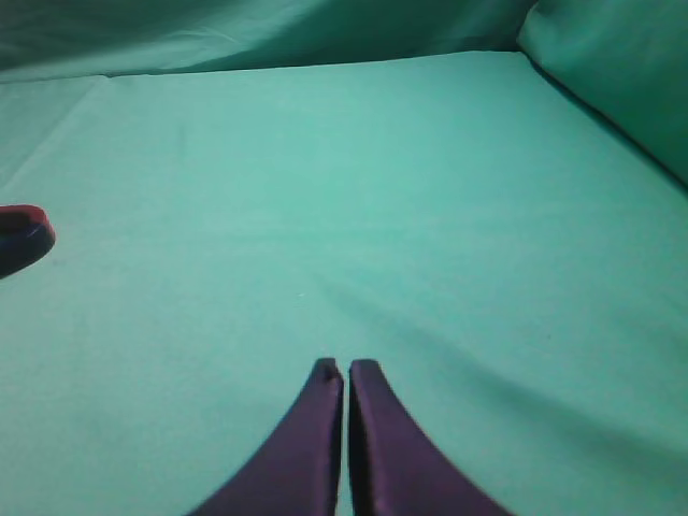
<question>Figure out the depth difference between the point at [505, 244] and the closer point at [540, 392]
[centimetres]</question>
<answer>8.8 cm.</answer>
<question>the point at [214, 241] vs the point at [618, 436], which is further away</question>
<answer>The point at [214, 241].</answer>
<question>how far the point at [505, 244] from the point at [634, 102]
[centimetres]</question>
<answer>16.6 cm.</answer>
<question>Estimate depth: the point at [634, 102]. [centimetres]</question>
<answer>40.3 cm.</answer>
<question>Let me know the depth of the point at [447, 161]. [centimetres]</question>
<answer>43.0 cm.</answer>
